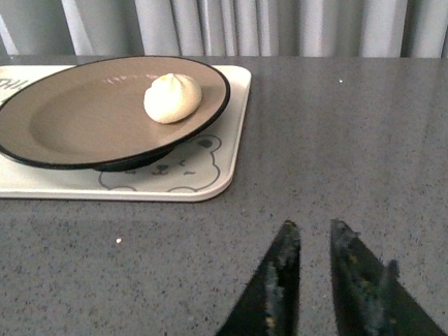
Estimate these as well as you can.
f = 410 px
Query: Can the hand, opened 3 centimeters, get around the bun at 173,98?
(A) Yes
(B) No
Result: (B)
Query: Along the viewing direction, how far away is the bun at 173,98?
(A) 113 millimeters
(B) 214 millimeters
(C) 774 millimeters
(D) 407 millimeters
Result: (D)
